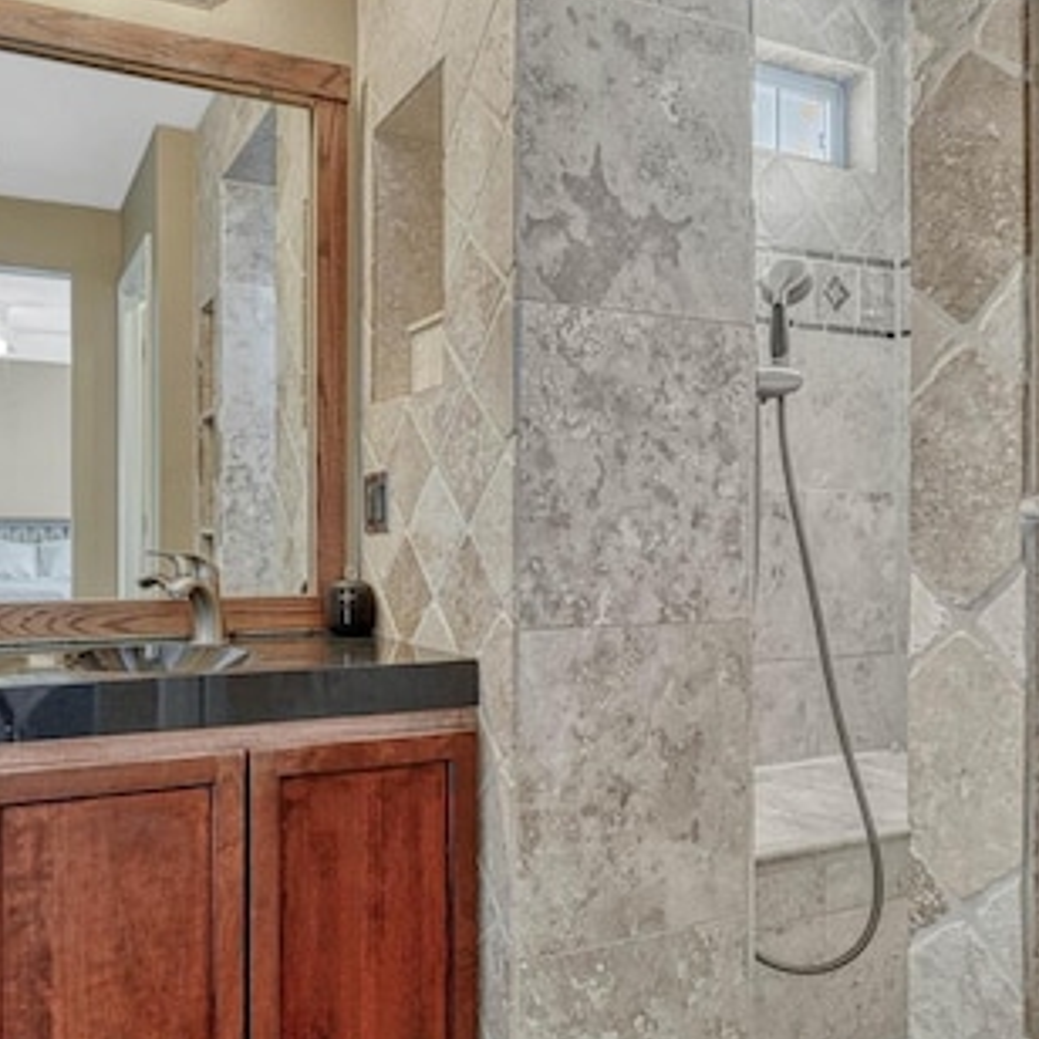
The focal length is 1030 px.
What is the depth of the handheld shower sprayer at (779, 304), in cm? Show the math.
Edges: (788, 259), (782, 401)
Actual size ≈ 31.2 cm
Size in pixels = √((788 − 782)² + (401 − 259)²) = 142 px
Distance = focal length × actual size ÷ size in pixels = 1030 × 31.2 ÷ 142 = 226.3 cm
